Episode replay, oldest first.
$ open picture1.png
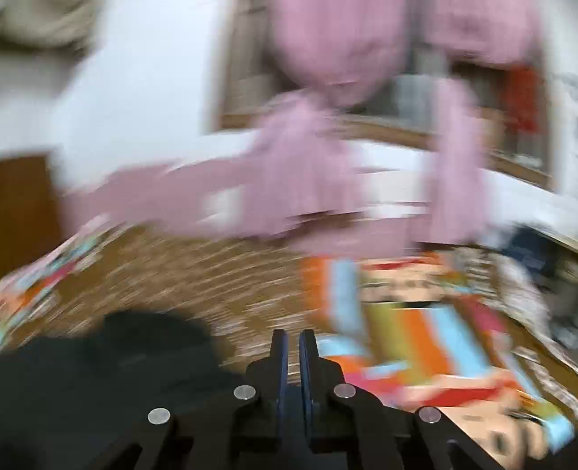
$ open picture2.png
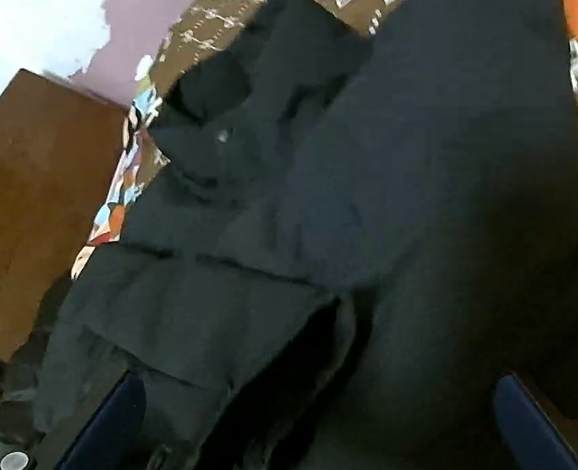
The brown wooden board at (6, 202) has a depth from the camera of 107.3 cm.
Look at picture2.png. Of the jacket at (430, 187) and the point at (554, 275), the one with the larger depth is the jacket at (430, 187).
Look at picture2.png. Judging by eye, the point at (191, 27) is 82.8 cm from the camera.
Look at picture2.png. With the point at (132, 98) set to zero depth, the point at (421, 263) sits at -131.9 cm.
